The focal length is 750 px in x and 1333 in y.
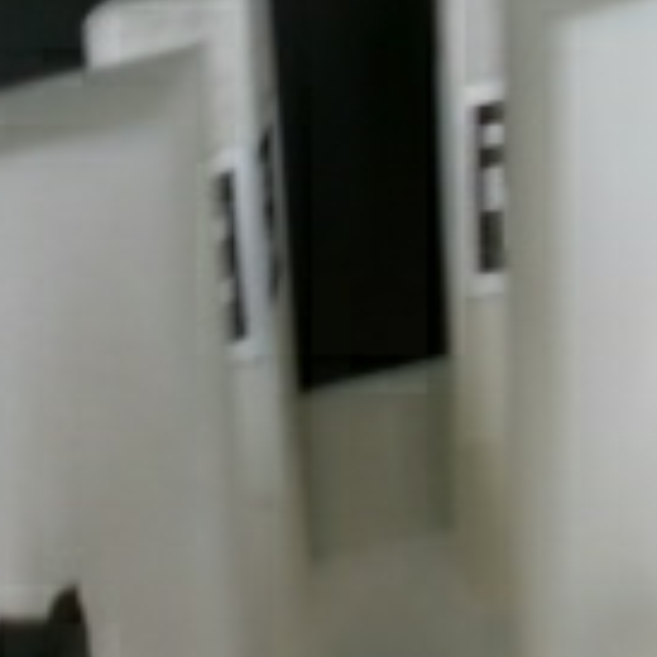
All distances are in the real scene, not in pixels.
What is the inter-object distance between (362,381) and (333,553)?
1.05 inches

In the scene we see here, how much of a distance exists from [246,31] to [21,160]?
0.07m

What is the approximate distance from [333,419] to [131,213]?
0.11 metres

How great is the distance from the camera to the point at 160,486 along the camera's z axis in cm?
9.4

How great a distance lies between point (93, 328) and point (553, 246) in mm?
54

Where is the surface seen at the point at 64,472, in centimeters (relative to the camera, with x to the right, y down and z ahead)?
(-3.2, 1.0, 9.3)

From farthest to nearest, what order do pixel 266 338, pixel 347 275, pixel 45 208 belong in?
1. pixel 347 275
2. pixel 266 338
3. pixel 45 208

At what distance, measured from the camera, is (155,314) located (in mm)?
90

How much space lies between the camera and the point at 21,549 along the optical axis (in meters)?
0.10

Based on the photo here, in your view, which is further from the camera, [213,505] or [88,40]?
[88,40]

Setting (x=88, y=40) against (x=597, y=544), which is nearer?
(x=597, y=544)

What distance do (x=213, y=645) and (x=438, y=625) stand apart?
0.09m

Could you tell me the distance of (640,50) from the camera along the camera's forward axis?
3.18 inches

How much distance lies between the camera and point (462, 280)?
0.17 m

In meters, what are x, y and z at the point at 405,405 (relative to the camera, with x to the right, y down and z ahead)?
(0.019, 0.011, 0.189)

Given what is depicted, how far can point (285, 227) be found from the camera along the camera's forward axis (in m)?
0.18

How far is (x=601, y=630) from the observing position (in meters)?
0.09

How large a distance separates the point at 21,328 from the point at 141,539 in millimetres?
20

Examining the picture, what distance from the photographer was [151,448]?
0.304 ft

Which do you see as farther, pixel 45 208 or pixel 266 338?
pixel 266 338

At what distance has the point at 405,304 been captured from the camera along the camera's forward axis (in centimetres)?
18.5

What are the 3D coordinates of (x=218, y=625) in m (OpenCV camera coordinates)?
(-0.014, 0.021, 0.098)

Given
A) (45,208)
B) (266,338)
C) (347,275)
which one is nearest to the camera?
(45,208)
